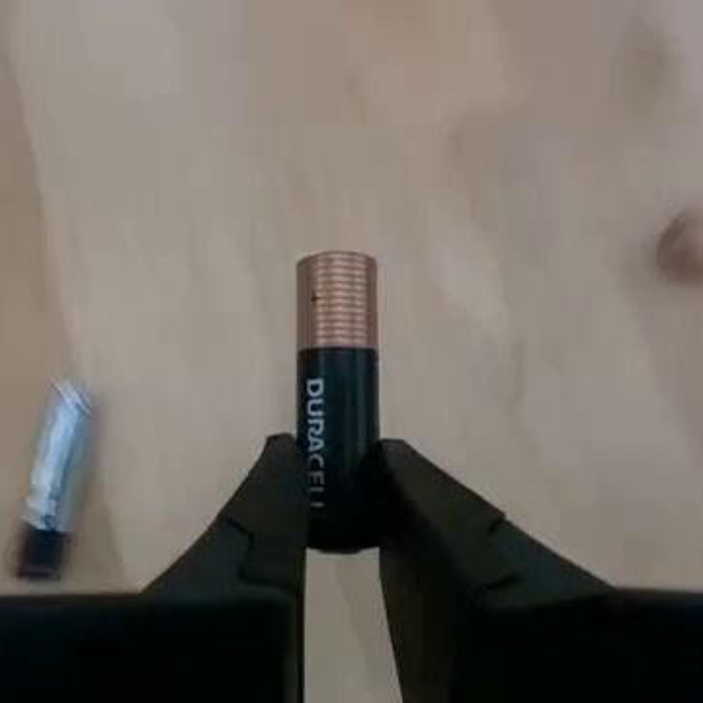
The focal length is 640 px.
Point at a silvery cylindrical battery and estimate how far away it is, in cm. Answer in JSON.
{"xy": [51, 510], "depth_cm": 13.8}
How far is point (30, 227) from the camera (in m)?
0.166
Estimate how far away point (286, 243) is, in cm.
16.7
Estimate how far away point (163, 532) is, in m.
0.146
